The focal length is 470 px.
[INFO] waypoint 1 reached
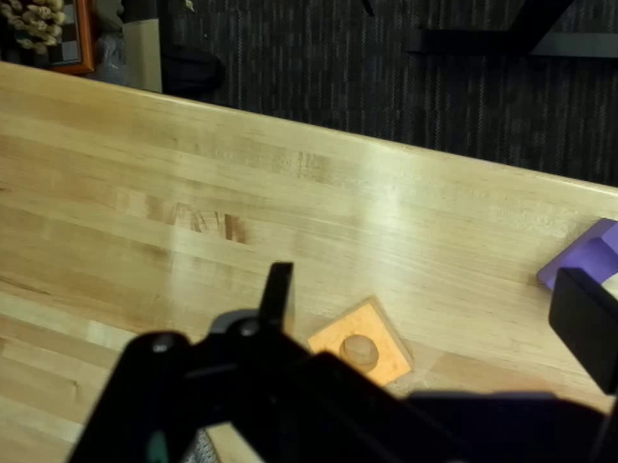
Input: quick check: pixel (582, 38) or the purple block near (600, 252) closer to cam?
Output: Should be the purple block near (600, 252).
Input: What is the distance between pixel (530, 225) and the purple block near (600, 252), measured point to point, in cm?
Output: My estimate is 6.2 cm.
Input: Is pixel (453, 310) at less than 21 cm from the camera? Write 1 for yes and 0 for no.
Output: 0
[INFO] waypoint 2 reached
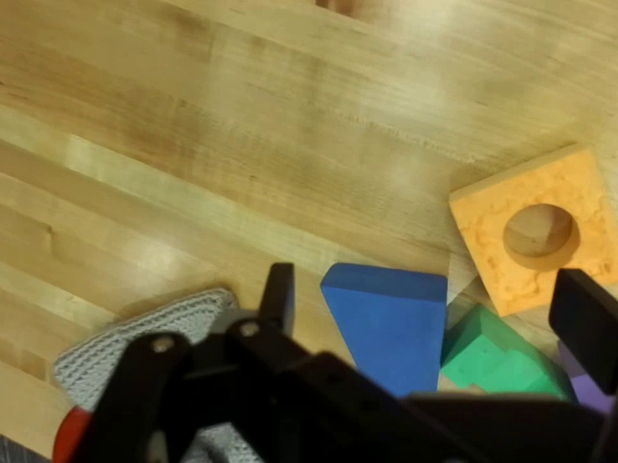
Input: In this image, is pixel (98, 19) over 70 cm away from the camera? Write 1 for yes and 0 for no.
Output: 0
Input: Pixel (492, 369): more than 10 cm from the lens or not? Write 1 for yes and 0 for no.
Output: 1
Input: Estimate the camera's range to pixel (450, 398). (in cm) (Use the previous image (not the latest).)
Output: About 9.3 cm.
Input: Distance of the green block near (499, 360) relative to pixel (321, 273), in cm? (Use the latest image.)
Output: Just about 12.4 cm.
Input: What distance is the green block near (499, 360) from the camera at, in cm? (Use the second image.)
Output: Around 25.6 cm.
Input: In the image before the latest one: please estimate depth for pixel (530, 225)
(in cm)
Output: Maybe 41.9 cm.
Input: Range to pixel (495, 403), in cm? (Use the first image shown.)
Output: Somewhere near 9.2 cm.
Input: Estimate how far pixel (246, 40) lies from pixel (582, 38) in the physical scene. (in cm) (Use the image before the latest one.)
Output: Looks like 92.3 cm.
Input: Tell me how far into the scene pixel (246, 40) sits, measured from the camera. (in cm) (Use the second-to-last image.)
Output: Around 143.5 cm.
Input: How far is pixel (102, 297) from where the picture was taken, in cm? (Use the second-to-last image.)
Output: 56.1 cm or so.
